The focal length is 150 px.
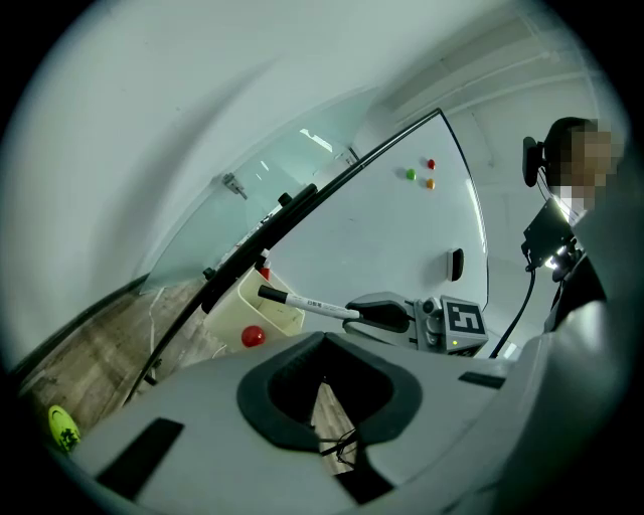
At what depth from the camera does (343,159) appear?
1.67 m

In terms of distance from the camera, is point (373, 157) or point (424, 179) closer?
point (373, 157)

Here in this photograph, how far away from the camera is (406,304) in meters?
0.21

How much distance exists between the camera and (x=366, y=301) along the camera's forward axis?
8.29 inches

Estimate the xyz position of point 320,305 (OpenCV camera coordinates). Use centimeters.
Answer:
(-0.2, 6.4, 19.2)

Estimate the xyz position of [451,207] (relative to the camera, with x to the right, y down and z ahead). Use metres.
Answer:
(0.408, -0.153, 0.381)

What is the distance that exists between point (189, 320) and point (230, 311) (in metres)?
1.29

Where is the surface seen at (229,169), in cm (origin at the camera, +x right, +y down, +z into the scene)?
(-49.6, -47.0, 68.2)

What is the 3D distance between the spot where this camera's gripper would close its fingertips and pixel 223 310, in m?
0.15

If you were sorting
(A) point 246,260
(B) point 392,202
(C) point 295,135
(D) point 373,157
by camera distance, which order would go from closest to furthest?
(A) point 246,260 < (D) point 373,157 < (B) point 392,202 < (C) point 295,135

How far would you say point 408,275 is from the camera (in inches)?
14.75

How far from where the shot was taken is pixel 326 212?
0.28 m

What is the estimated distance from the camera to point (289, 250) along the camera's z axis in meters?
0.28

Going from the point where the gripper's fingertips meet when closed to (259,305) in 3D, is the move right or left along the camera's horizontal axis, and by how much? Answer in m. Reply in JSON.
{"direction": "left", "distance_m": 0.110}

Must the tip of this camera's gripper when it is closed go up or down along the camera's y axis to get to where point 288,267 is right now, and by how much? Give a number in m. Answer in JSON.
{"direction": "up", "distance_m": 0.033}

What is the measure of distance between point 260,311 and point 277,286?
0.205 feet

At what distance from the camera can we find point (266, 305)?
9.18 inches

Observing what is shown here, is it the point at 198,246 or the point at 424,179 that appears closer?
the point at 424,179

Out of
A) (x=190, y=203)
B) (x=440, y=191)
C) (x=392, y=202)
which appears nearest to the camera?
(x=392, y=202)

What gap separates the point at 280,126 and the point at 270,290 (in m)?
0.93

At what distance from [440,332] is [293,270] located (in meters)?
0.26

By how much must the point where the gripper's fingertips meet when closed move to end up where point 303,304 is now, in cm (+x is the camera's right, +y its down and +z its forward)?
(-3.2, 0.9, 8.1)

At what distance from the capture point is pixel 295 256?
0.930 ft

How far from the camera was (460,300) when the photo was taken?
0.17 m

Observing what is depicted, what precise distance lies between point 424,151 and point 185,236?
122.6 cm

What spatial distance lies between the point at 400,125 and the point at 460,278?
219.3 centimetres

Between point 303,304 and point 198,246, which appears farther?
point 198,246
